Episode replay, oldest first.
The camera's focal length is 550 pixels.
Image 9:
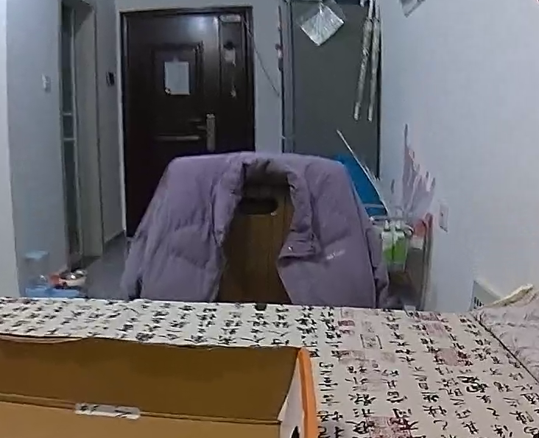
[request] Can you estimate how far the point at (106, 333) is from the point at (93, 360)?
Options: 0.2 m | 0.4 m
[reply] 0.2 m
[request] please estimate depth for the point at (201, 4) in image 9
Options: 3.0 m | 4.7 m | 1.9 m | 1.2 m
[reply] 4.7 m
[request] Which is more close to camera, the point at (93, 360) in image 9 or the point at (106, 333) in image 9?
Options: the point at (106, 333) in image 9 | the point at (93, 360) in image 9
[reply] the point at (93, 360) in image 9
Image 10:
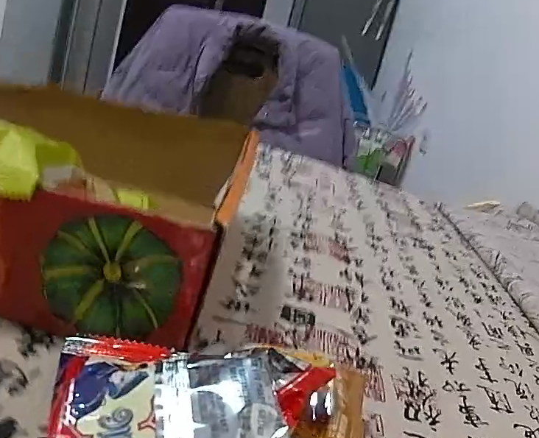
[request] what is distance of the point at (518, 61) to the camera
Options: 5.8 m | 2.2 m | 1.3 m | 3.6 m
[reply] 1.3 m
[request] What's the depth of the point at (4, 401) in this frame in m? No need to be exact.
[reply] 0.2 m.
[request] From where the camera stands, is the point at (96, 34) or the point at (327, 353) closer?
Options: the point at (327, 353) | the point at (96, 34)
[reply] the point at (327, 353)
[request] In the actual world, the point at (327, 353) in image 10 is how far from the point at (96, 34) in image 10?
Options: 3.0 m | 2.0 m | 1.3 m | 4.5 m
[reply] 4.5 m
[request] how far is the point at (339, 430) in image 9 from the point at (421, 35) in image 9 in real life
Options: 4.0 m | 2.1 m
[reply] 2.1 m
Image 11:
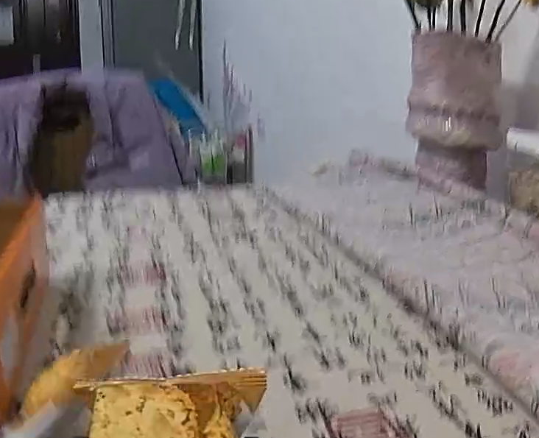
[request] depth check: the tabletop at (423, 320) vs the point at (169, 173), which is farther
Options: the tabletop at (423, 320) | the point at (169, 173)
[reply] the point at (169, 173)
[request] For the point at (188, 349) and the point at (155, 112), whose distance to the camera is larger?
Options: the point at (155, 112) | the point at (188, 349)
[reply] the point at (155, 112)
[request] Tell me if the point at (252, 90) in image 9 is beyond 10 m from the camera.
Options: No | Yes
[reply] No
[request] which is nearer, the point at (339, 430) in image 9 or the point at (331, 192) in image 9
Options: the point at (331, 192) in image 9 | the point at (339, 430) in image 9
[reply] the point at (339, 430) in image 9
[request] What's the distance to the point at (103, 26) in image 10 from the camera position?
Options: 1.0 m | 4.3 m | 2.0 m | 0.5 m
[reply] 4.3 m
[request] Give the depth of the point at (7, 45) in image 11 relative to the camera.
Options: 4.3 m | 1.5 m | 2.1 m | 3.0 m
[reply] 4.3 m
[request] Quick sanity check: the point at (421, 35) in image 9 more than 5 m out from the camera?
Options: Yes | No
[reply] No
